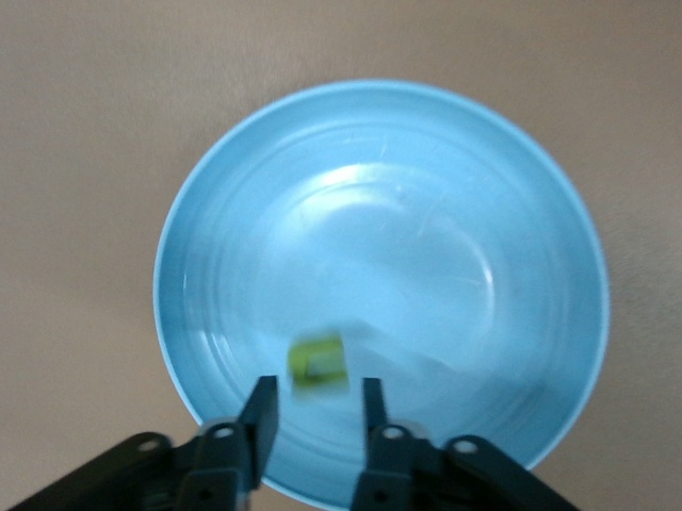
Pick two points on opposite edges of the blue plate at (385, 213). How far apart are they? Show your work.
Physical size ≈ 19.5 cm
Opposite edges: (159, 334), (597, 239)
Apparent size = sqrt((597 - 159)^2 + (334 - 239)^2) = 448 px
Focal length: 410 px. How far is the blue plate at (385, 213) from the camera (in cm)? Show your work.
Distance from the camera = focal length * physical size / apparent size = 410 * 19.5 / 448 = 17.8 cm
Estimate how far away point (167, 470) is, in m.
0.107
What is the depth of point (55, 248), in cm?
22.8
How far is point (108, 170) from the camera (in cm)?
21.5
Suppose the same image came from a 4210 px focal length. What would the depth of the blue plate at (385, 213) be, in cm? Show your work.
Distance from the camera = focal length * physical size / apparent size = 4210 * 19.5 / 448 = 183.2 cm
